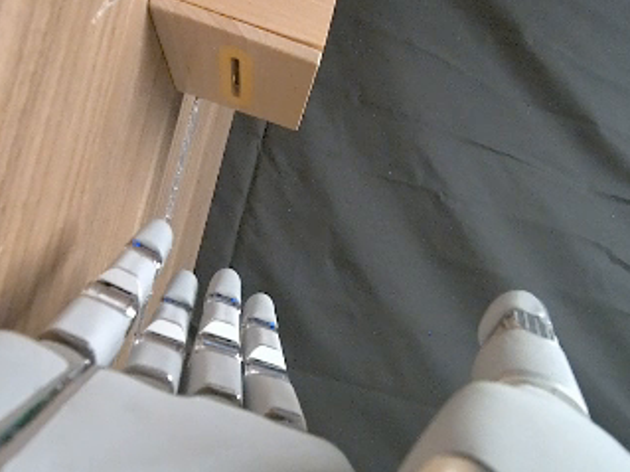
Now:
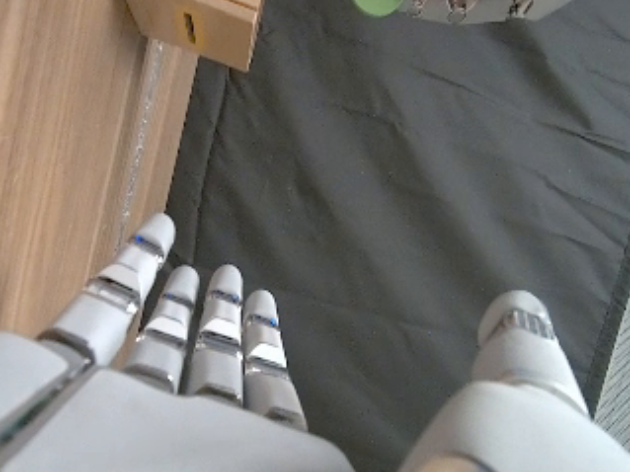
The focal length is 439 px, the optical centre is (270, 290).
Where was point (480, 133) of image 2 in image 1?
[532, 203]
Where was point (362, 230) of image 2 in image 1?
[406, 306]
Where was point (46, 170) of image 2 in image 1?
[48, 240]
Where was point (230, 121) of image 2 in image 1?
[261, 191]
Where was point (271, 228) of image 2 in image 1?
[305, 304]
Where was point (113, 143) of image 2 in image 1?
[138, 209]
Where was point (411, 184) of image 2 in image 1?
[459, 257]
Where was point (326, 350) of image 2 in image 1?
[368, 444]
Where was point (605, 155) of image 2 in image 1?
out of view
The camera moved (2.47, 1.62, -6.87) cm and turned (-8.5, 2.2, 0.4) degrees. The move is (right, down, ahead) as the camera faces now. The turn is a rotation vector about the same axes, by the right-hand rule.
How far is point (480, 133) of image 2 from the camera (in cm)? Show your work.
Match in image 1: (532, 203)
Lens distortion: small, but non-square pixels can throw off triangulation
Depth by eye ≈ 73.6 cm
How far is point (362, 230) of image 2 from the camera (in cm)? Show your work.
Match in image 1: (406, 306)
Lens distortion: small
Corrected for the turn = (406, 306) rotated by (8.5, -2.2, -0.4) degrees = (388, 240)
Parallax in x = 388 − 362 = 26 px
Pixels from centre = 388 − 270 = 118 px
Depth = (focal length × move right − pixels from centre × move ahead) / parallax = (439 × 2.47 − 118 × (-6.87)) / 26 = (1084.33 − (-810.66)) / 26 = 1894.99 / 26 = 72.9 cm
